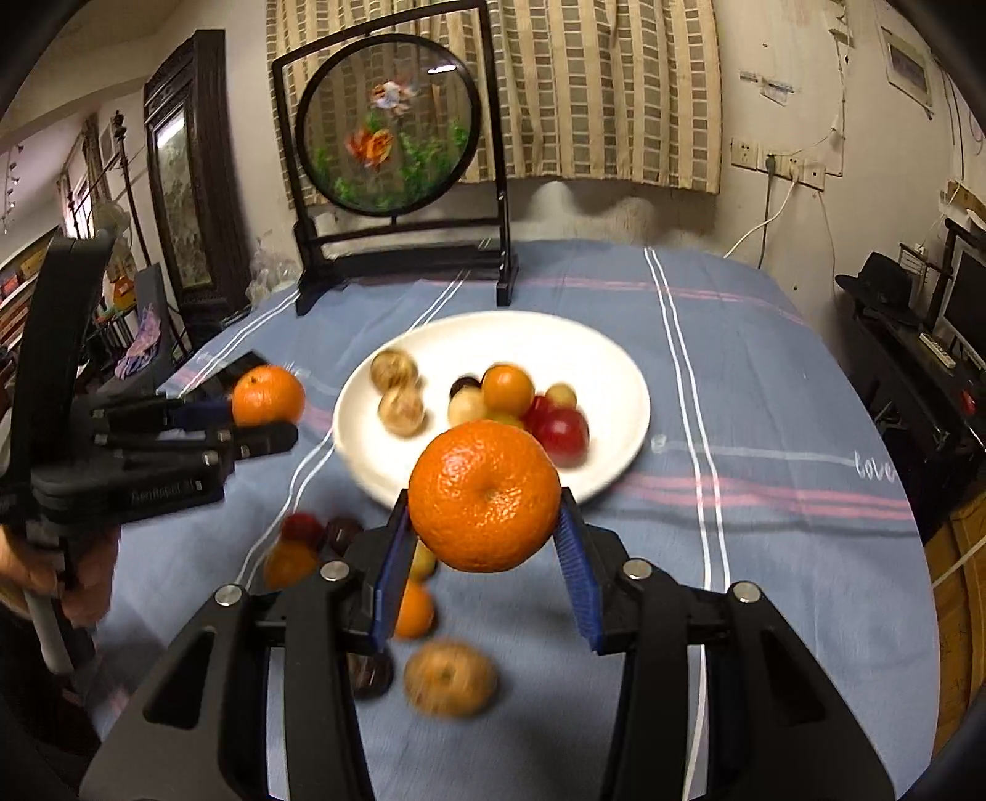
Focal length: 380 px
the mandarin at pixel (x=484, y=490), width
I'd estimate 4.1 cm.
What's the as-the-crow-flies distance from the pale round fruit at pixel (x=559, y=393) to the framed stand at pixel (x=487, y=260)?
Best guess: 31.5 cm.
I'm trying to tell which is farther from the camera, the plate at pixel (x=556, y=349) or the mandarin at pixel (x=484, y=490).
The farther one is the plate.
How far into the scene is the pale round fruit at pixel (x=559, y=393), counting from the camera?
The camera is 29.6 cm from the pale round fruit at pixel (x=559, y=393).
